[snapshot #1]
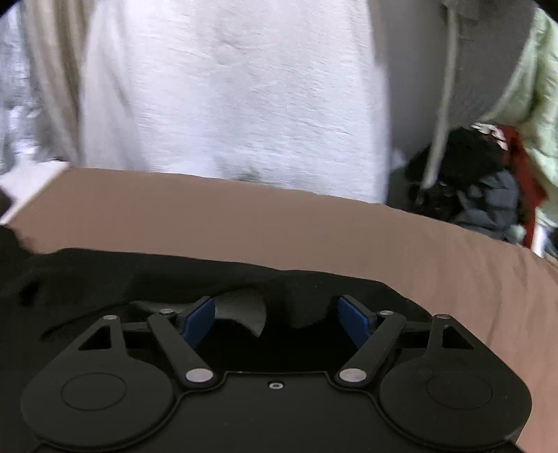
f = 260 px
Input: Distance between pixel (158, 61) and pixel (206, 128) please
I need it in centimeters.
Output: 19.8
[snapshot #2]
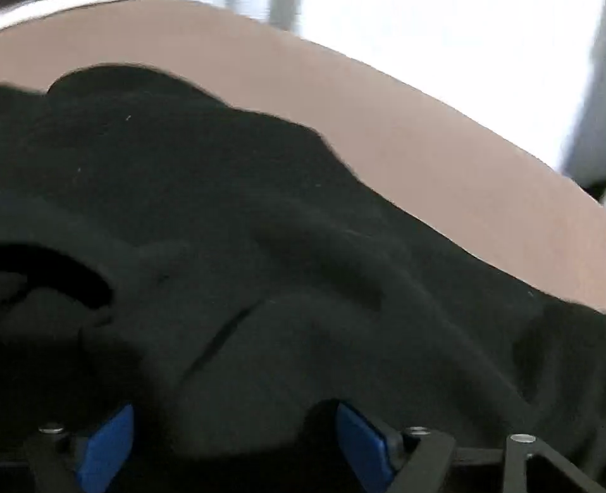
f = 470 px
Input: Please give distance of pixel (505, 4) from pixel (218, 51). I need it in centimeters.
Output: 47.7
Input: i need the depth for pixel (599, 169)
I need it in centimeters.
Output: 81.9
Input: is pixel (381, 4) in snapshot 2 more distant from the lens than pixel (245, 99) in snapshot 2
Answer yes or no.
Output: Yes.
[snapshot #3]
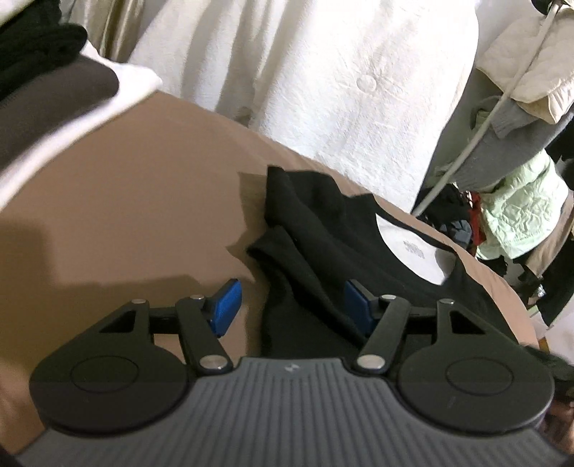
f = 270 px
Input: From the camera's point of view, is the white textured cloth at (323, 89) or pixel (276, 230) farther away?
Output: white textured cloth at (323, 89)
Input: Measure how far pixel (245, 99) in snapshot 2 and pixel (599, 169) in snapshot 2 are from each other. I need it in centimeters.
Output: 79.4
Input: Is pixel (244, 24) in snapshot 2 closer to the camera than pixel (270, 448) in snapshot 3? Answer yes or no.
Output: No.
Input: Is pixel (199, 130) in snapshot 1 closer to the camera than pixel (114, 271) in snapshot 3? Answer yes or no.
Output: No.
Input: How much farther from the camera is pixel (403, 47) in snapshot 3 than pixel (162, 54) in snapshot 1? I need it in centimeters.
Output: 9.1
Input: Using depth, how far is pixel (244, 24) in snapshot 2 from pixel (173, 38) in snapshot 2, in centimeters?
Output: 13.4
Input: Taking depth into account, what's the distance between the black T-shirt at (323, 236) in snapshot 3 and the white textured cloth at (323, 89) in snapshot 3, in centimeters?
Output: 42.0
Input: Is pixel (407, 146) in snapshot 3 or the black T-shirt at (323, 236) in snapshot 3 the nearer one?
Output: black T-shirt at (323, 236) in snapshot 3
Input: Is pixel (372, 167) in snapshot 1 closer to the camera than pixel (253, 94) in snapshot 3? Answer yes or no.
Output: Yes.
